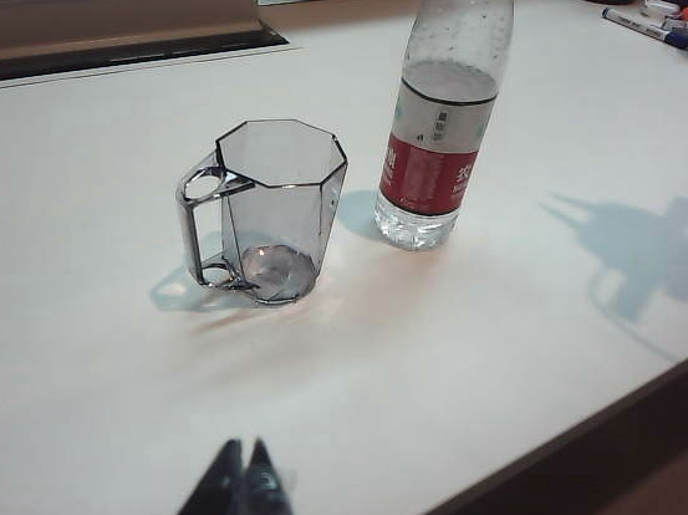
how far forward must the claw go to be level with the mug located at (273, 210) 23.2 cm.
